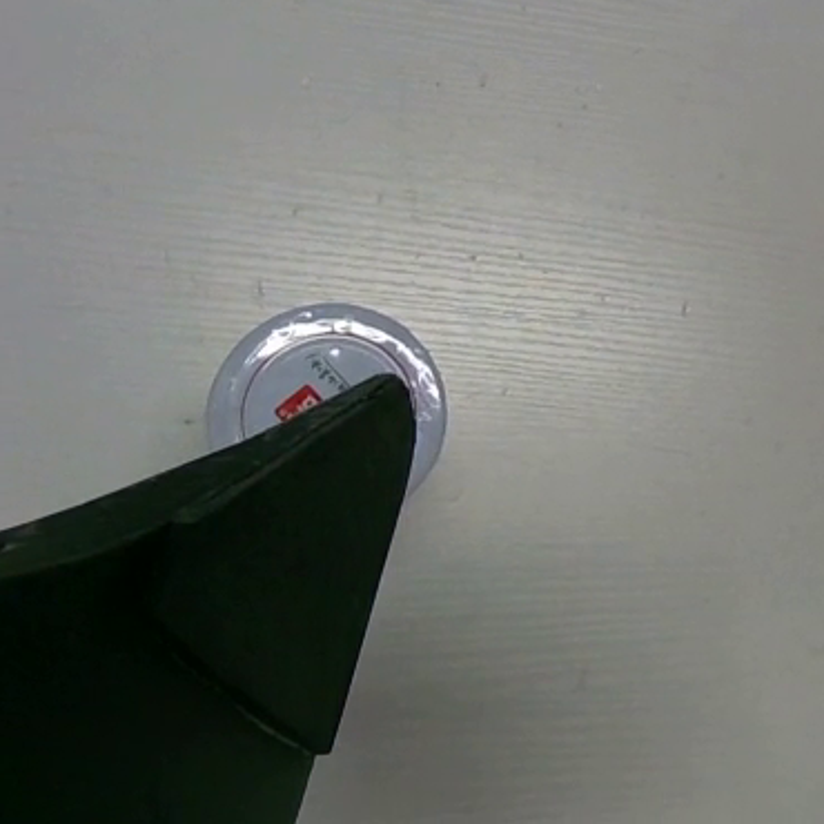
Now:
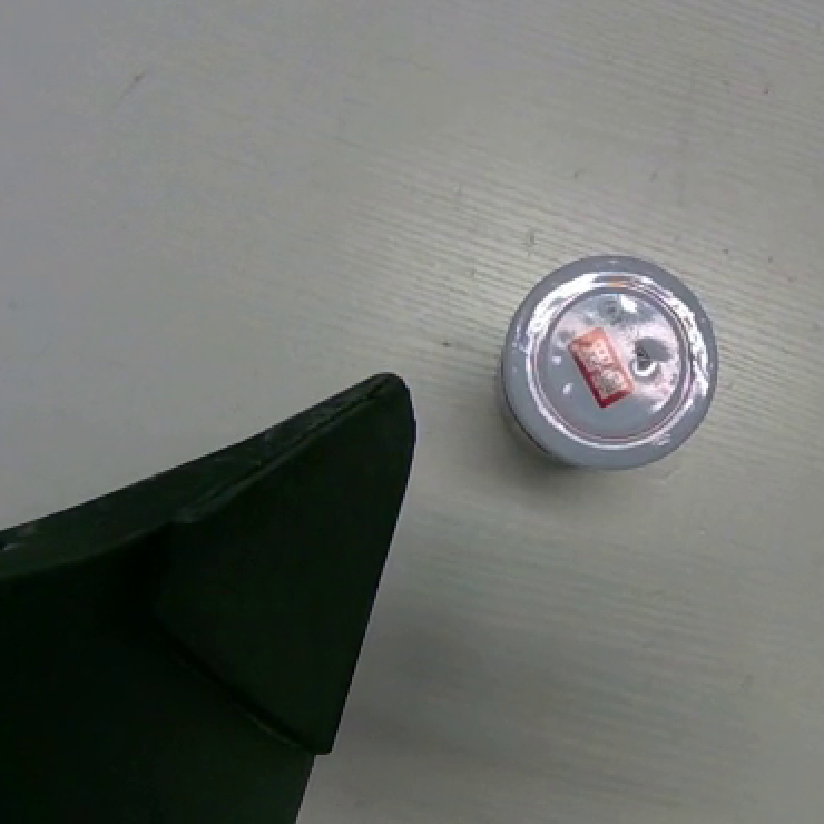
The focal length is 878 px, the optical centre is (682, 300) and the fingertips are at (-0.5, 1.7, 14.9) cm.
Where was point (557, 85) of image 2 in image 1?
[253, 122]
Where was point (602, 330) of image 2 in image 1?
[309, 387]
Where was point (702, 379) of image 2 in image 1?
[433, 403]
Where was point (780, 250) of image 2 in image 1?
[529, 244]
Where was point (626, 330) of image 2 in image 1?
[337, 380]
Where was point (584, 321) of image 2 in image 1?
[287, 382]
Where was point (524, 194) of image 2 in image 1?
[240, 245]
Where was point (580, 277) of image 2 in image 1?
[274, 336]
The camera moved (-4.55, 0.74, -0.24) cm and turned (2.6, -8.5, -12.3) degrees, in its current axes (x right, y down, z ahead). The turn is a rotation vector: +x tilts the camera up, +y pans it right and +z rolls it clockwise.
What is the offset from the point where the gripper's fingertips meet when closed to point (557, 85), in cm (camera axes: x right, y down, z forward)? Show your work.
Same point in image 1: (253, 122)
Lens distortion: small
With the camera's turn undone = (253, 122) rotated by (-2.6, 8.5, 12.3) degrees = (446, 103)
Shift in x = 446 - 557 = -111 px
Pixels from centre = 446 - 682 = -236 px
Depth = (focal length × move right - pixels from centre × move ahead) / shift = (878 × (-4.55) - (-236) × (-0.24)) / (-111) = (-3994.9 - 56.64) / (-111) = -4051.54 / (-111) = 36.5 cm
Right of the camera = (x - centre x) × depth / focal length = (557 - 682) × 36.5 / 878 = -5.2 cm
Down from the camera = (y - centre y) × depth / focal length = (85 - 300) × 36.5 / 878 = -8.9 cm
From the fingertips = (right, down, depth) - fingertips = (-5.2, -8.9, 36.5) - (-0.5, 1.7, 14.9) = (-4.7, -10.6, 21.6) cm
Between the fingers? no
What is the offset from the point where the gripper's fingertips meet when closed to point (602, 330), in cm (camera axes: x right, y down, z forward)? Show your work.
Same point in image 1: (309, 387)
Lens distortion: small
With the camera's turn undone = (309, 387) rotated by (-2.6, 8.5, 12.3) degrees = (439, 357)
Shift in x = 439 - 602 = -163 px
Pixels from centre = 439 - 682 = -243 px
Depth = (focal length × move right - pixels from centre × move ahead) / shift = (878 × (-4.55) - (-243) × (-0.24)) / (-163) = (-3994.9 - 58.32) / (-163) = -4053.22 / (-163) = 24.9 cm
Right of the camera = (x - centre x) × depth / focal length = (602 - 682) × 24.9 / 878 = -2.3 cm
Down from the camera = (y - centre y) × depth / focal length = (330 - 300) × 24.9 / 878 = 0.9 cm
From the fingertips = (right, down, depth) - fingertips = (-2.3, 0.9, 24.9) - (-0.5, 1.7, 14.9) = (-1.8, -0.8, 10.0) cm
Between the fingers? no
